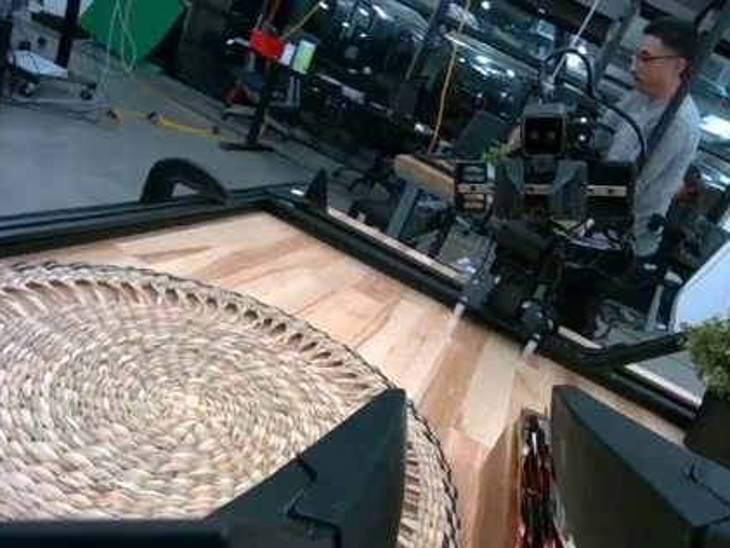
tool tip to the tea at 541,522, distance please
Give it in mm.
224 mm
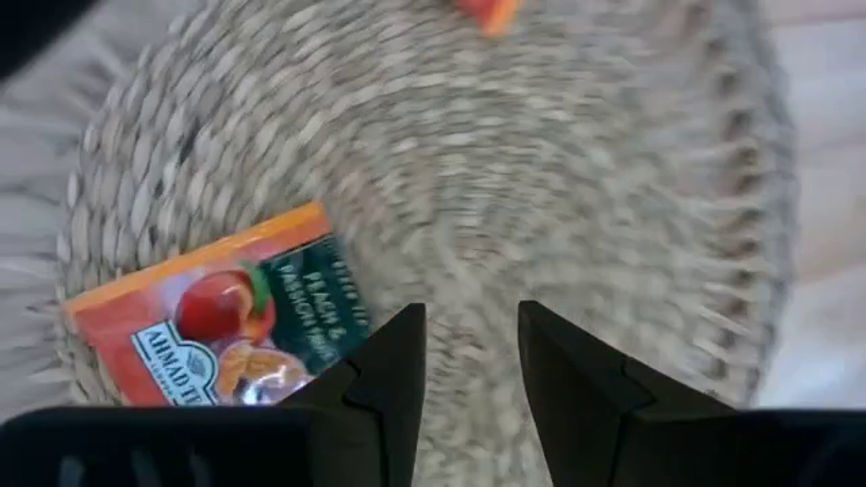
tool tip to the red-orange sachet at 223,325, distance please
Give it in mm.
78 mm
